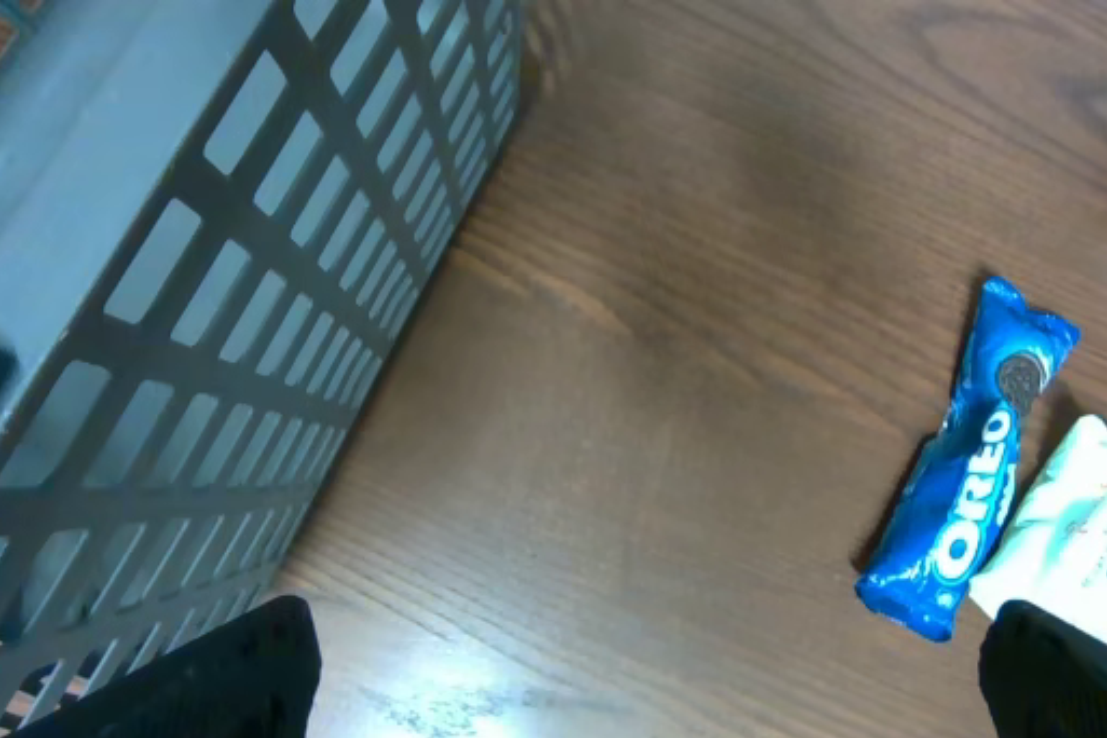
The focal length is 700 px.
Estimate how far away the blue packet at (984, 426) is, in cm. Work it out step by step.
Actual size ~ 17.9 cm
Edge pixels: (901, 622), (1033, 312)
Size in the image = sqrt((1033 - 901)**2 + (622 - 312)**2) = 337 px
Distance from the camera = focal length * actual size / size in the image = 700 * 17.9 / 337 = 37.2 cm
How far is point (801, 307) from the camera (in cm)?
39.3
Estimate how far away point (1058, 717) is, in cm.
8.0
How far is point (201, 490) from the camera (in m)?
0.223
